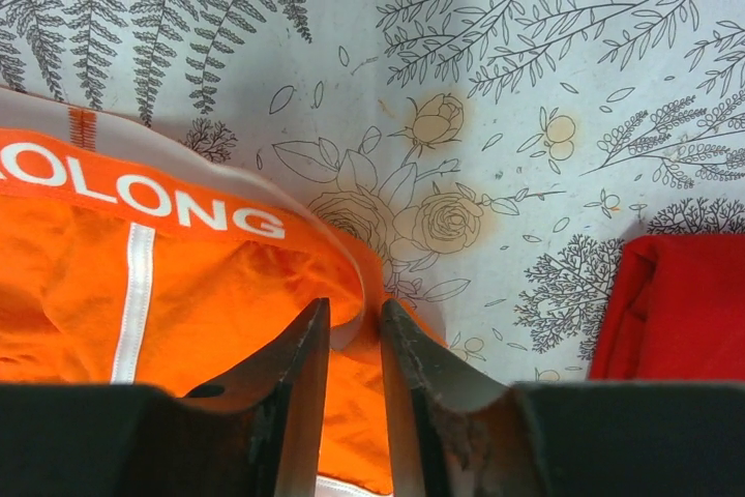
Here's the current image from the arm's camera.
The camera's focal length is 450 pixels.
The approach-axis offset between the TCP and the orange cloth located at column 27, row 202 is 4.2 centimetres.
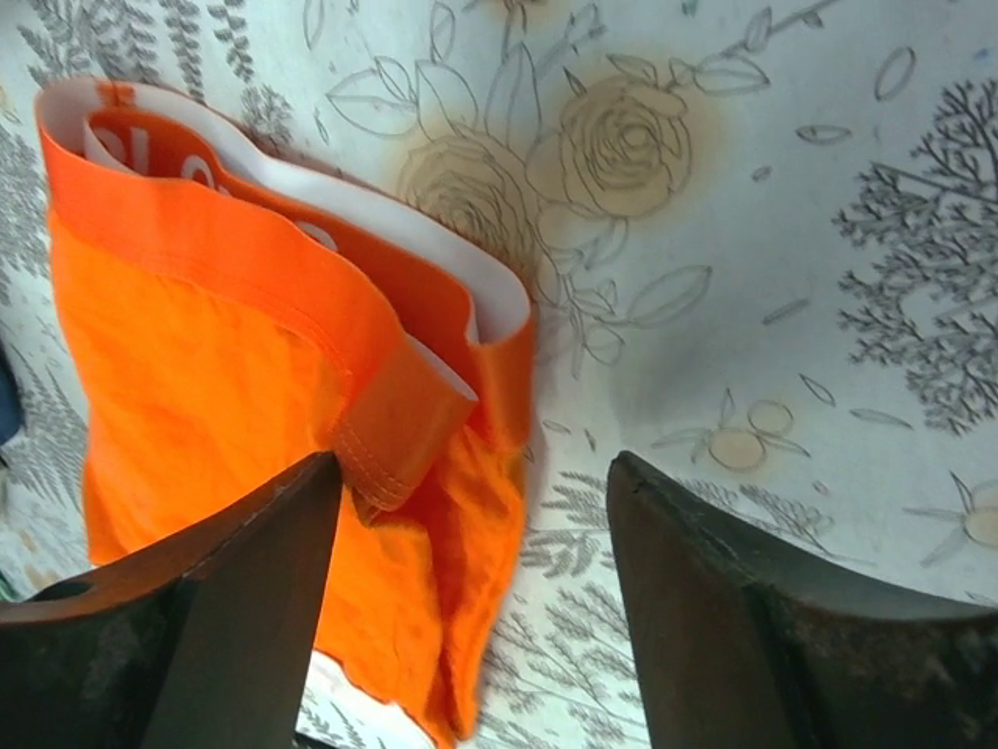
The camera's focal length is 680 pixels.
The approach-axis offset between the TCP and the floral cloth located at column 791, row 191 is 1.8 centimetres.
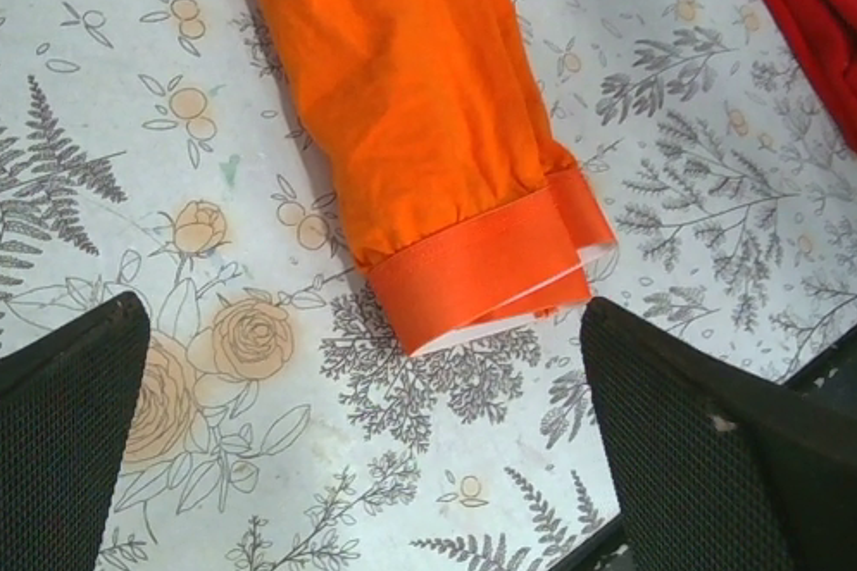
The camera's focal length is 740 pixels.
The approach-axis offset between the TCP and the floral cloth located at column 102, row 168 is 8.1 centimetres.
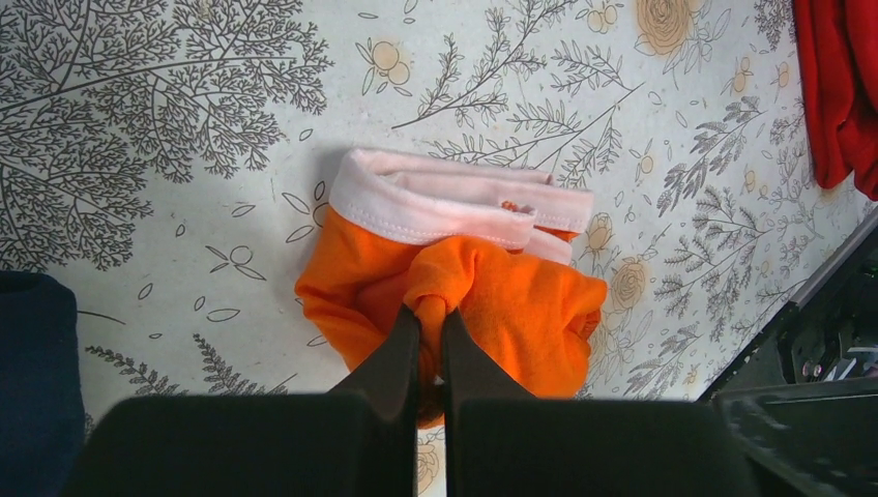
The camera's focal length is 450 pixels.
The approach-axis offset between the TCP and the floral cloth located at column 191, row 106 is 3.9 centimetres.
